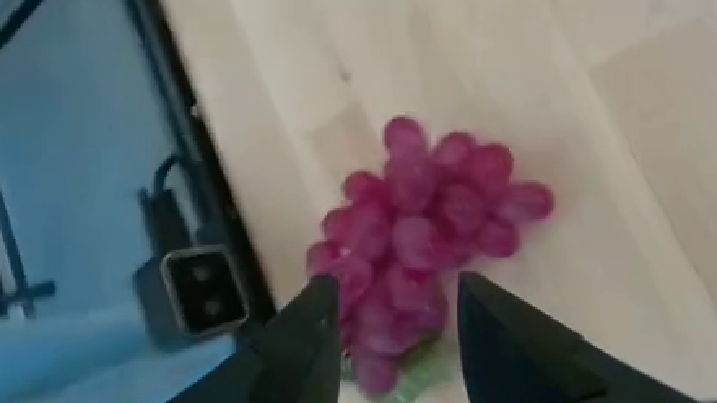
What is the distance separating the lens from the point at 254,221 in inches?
11.70

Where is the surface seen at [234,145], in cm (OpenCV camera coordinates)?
(-7.1, -3.2, 30.2)

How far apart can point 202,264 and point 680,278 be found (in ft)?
0.700

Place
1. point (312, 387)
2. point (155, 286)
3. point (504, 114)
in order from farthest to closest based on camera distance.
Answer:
point (155, 286), point (504, 114), point (312, 387)

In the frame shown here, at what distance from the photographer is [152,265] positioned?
25.5 centimetres

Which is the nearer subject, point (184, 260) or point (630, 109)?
point (630, 109)

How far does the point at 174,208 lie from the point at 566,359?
0.843 feet

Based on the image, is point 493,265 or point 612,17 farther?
point 493,265

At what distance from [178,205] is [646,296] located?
0.759ft

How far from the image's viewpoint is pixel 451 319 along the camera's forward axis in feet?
0.781

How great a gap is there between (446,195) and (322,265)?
5.8cm

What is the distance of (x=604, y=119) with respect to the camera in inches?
8.14

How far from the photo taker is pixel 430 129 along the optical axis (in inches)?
9.55

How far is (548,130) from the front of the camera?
0.712ft

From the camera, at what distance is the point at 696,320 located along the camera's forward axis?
0.638 ft

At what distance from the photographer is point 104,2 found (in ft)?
1.152

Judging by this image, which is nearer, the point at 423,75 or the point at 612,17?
the point at 612,17

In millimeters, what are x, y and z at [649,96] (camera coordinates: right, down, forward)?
(109, -39, 199)

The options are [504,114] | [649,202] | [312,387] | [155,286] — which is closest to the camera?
[312,387]

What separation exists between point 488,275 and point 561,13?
111 mm

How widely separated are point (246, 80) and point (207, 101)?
32mm

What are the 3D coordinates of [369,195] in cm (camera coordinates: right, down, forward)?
(0.4, -0.2, 20.9)

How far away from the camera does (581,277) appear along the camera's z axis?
0.214m
